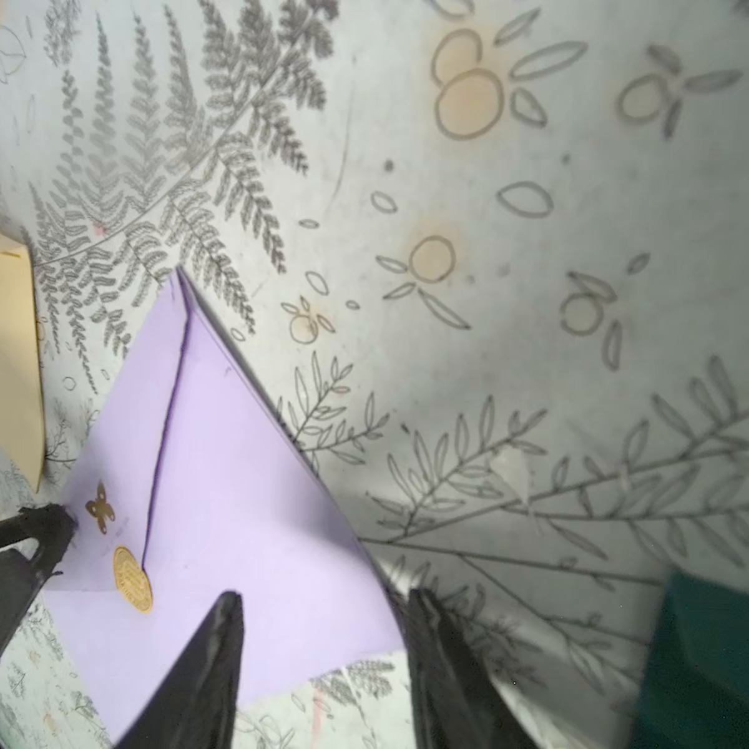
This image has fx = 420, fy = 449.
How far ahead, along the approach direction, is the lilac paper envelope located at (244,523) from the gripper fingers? 3.0 cm.
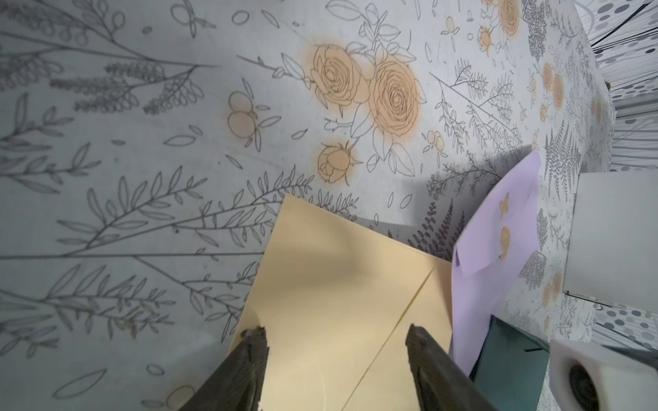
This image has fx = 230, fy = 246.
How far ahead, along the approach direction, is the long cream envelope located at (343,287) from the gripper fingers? 2.5 cm.
